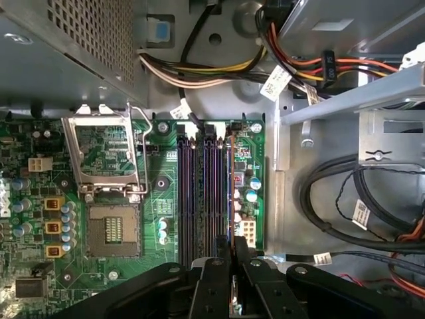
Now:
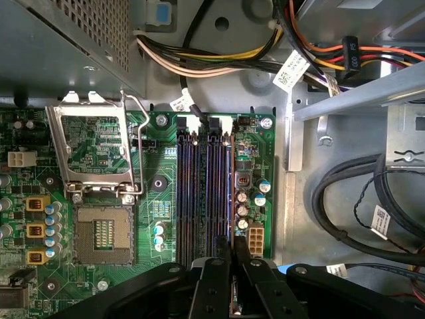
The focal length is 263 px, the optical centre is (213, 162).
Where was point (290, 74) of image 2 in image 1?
[275, 85]
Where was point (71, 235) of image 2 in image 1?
[84, 231]
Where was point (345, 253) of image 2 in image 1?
[330, 243]
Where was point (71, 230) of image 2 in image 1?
[84, 227]
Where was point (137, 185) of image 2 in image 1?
[142, 185]
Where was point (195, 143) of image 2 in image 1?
[193, 147]
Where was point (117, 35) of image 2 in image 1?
[124, 57]
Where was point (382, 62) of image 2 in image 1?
[359, 72]
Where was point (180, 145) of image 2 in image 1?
[180, 149]
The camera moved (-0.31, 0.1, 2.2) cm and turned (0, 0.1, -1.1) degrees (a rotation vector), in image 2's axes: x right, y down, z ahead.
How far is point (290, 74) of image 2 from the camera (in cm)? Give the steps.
In image 1: (275, 85)
Lens distortion: small
Without the rotation = (275, 85) rotated by (0, -0.1, 1.1) degrees = (276, 86)
Disparity in x = 276 - 290 = -14 px
Pixels from centre = 276 - 213 = 63 px
Depth = (focal length * move right - pixels from centre * move ahead) / disparity = (263 * (-0.31) - 63 * 2.2) / (-14) = (-81.53 - 138.6) / (-14) = -220.13 / (-14) = 15.7 cm
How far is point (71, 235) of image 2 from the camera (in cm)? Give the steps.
In image 1: (84, 231)
Lens distortion: small
Without the rotation = (84, 231) rotated by (0, -0.1, 1.1) degrees = (82, 229)
Disparity in x = 82 - 71 = 11 px
Pixels from centre = 82 - 213 = -131 px
Depth = (focal length * move right - pixels from centre * move ahead) / disparity = (263 * (-0.31) - (-131) * 2.2) / 11 = (-81.53 - (-288.2)) / 11 = 206.67 / 11 = 18.8 cm
